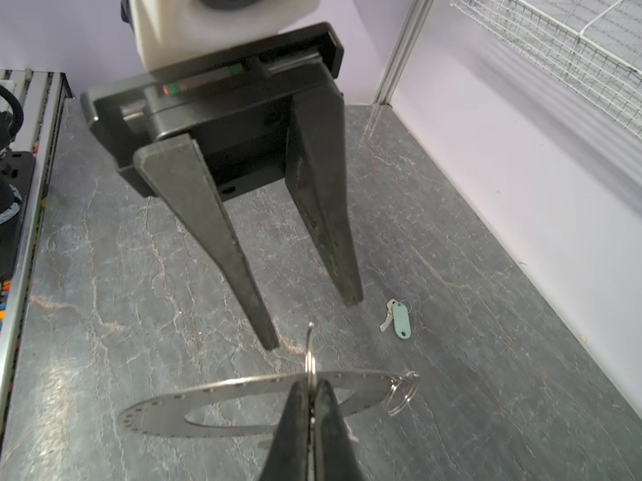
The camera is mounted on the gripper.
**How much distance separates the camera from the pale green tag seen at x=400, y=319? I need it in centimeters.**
42.7 centimeters

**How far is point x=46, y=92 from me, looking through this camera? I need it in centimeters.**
49.7 centimeters

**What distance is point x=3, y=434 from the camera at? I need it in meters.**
0.260 meters

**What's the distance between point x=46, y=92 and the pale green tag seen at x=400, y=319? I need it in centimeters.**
68.2 centimeters

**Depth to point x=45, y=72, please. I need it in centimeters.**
52.2 centimeters

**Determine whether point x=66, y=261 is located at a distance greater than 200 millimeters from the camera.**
Yep

